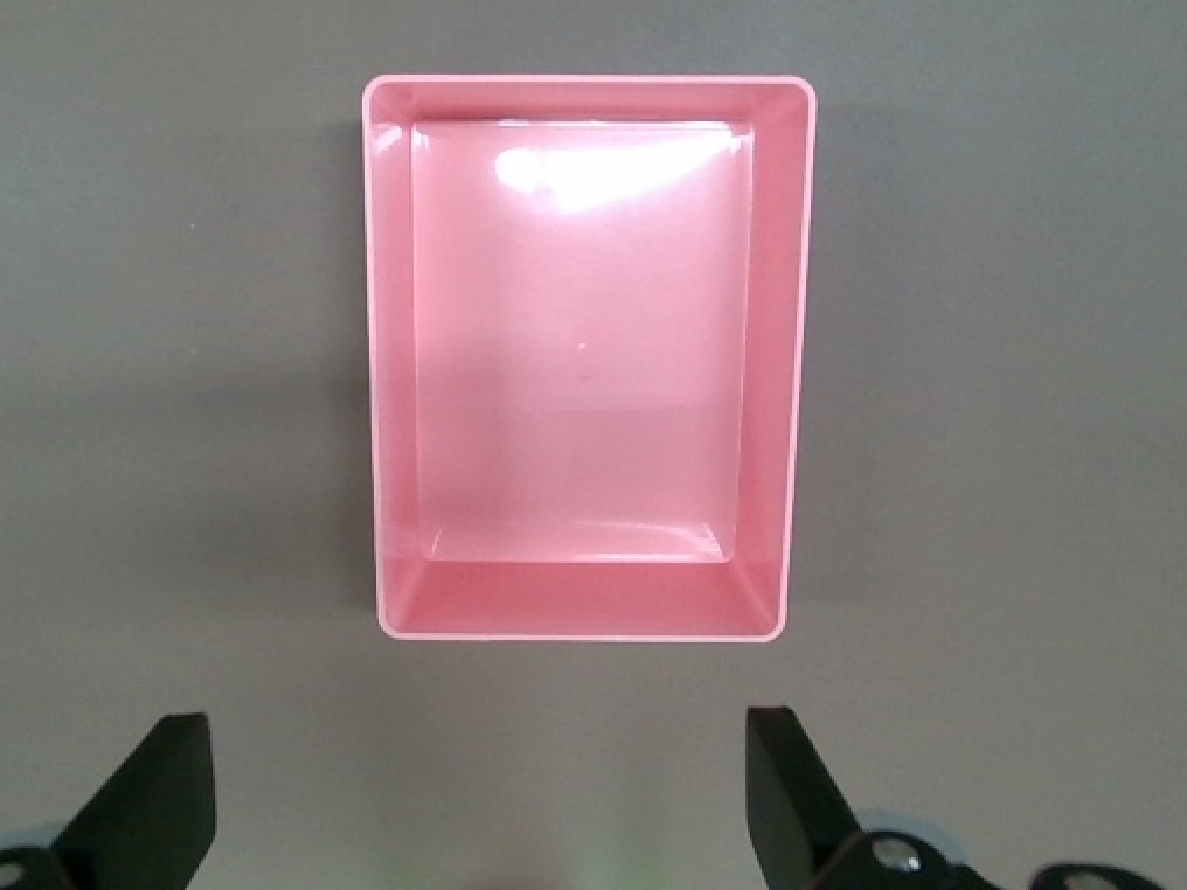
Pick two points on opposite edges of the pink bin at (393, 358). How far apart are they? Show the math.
Actual size: about 32.2 cm
Edge pixels: (588, 78), (588, 638)
Apparent size = 638 - 78 = 560 px
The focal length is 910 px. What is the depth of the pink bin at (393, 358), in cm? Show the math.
Depth = focal length * actual size / apparent size = 910 * 32.2 / 560 = 52.3 cm
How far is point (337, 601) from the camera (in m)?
0.638
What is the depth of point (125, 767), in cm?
12.9
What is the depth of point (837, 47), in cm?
55.9
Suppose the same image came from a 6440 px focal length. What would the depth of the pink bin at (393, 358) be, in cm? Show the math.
Depth = focal length * actual size / apparent size = 6440 * 32.2 / 560 = 370.3 cm
